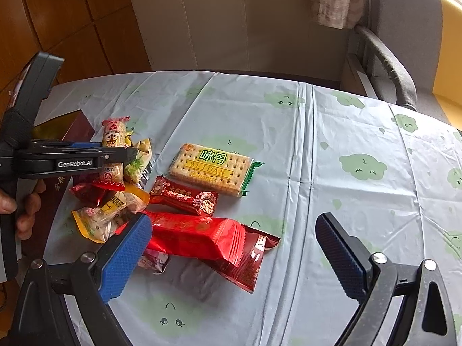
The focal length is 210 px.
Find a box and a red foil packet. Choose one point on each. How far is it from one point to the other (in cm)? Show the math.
Box: pixel (71, 126), depth ≈ 27.3 cm
Red foil packet: pixel (189, 200), depth ≈ 20.8 cm
Gap in the image plane ≈ 24.7 cm
Depth gap = 27.3 - 20.8 = 6.5 cm
Distance = sqrt(gap in the image plane^2 + depth gap^2) = sqrt(24.7^2 + 6.5^2) = 25.5 cm
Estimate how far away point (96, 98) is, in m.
0.430
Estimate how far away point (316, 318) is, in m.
0.131
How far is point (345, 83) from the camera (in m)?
1.003
